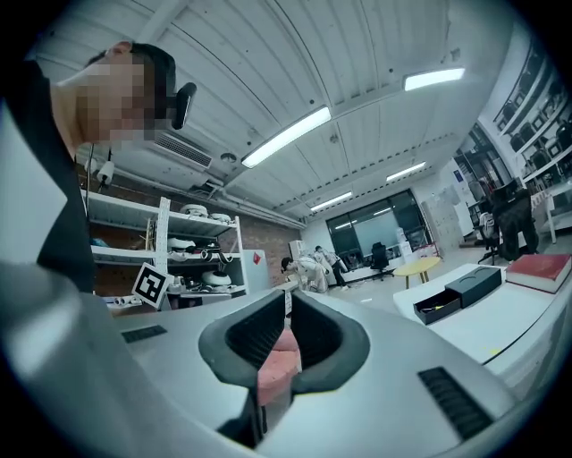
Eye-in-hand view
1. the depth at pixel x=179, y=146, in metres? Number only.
1.24
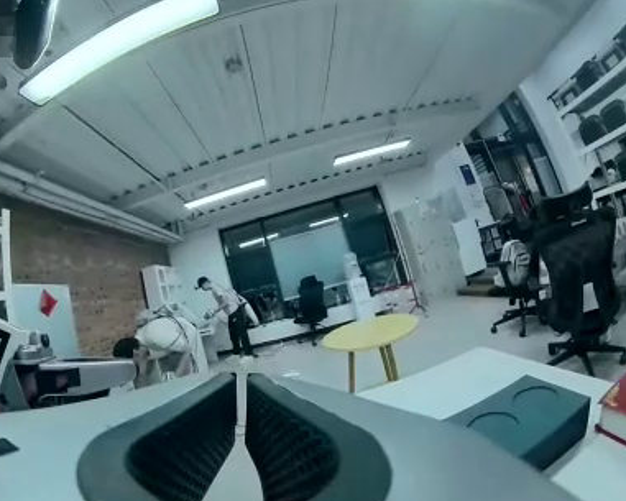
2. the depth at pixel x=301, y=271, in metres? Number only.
4.71
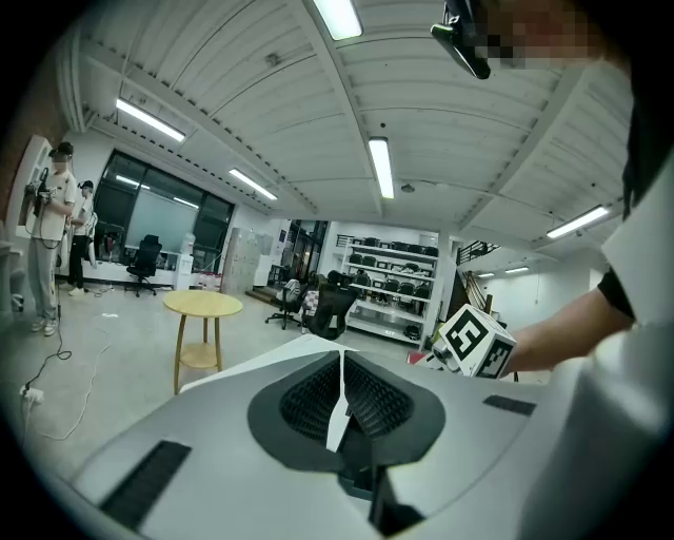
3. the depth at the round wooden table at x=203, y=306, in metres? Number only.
0.90
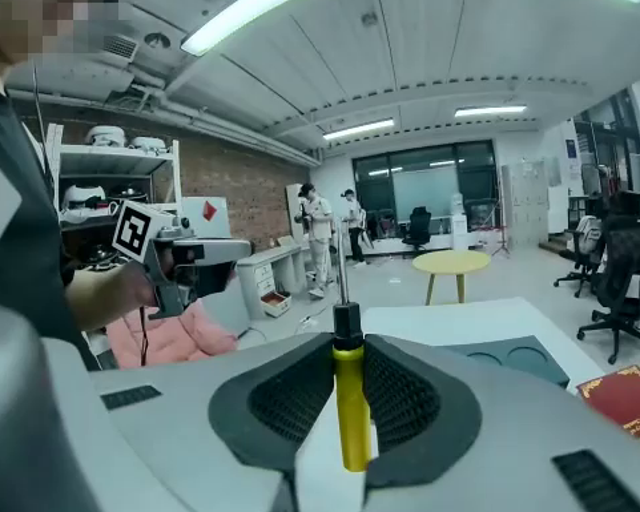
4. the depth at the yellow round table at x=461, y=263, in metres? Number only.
1.24
